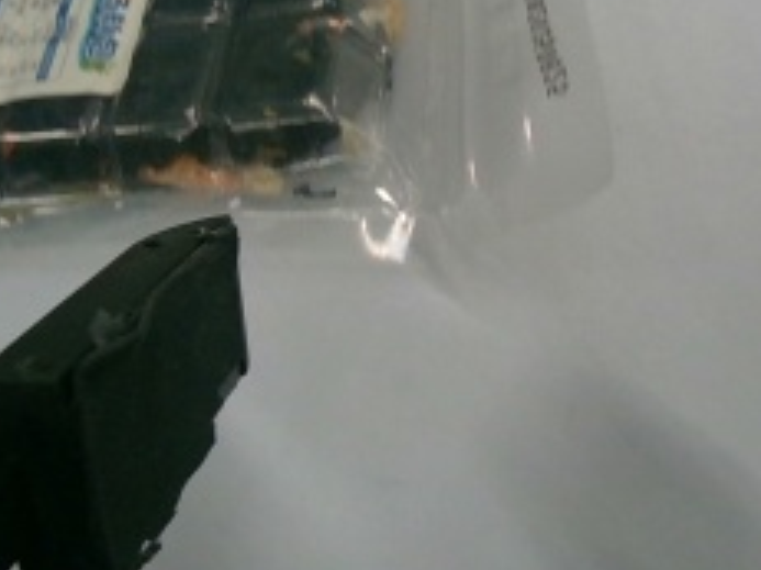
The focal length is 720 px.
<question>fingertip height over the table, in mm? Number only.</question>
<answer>45</answer>
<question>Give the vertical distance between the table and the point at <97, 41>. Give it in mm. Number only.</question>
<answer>19</answer>
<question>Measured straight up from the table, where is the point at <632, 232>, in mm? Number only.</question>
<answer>0</answer>
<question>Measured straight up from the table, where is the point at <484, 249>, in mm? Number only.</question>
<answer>0</answer>
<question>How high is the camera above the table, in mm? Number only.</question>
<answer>144</answer>
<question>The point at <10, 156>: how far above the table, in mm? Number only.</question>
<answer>15</answer>
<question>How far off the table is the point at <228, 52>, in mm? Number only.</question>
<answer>19</answer>
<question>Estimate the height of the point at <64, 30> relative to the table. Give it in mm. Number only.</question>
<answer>19</answer>
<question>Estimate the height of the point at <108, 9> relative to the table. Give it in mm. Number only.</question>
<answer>19</answer>
